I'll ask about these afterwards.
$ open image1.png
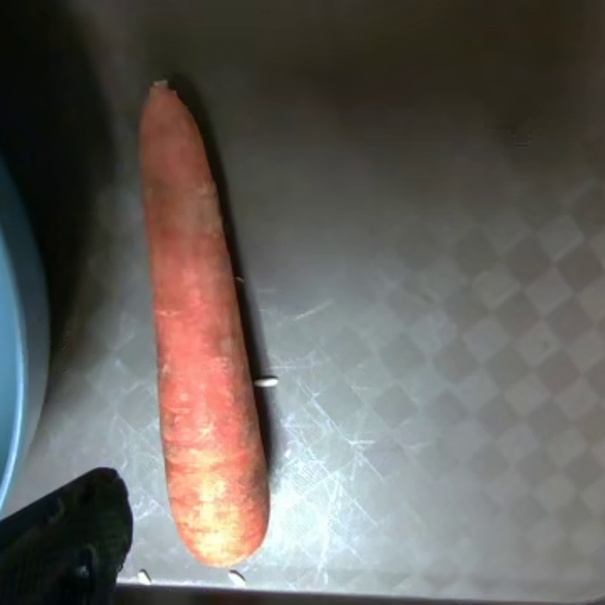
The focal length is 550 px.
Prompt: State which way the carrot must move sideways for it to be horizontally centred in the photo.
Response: right

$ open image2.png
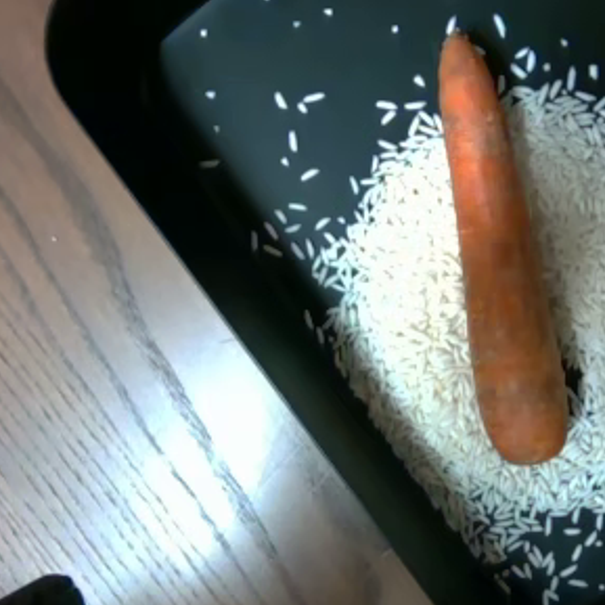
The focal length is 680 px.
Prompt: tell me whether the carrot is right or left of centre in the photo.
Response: right

